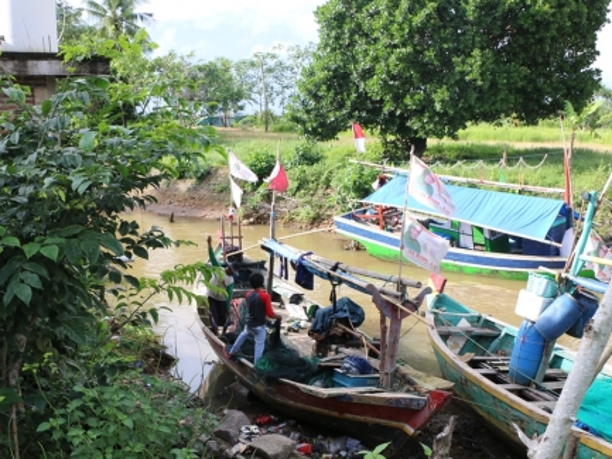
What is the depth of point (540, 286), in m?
6.770
